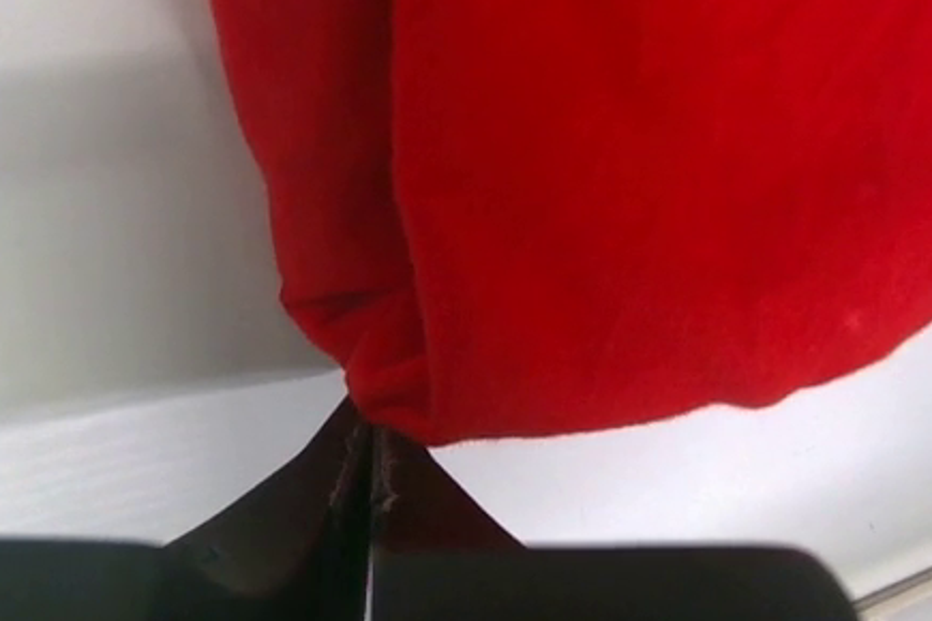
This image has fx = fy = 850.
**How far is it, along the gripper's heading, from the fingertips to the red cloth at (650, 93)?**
About 1.8cm.

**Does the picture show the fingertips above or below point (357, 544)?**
Above.

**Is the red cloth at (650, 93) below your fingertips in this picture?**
No.

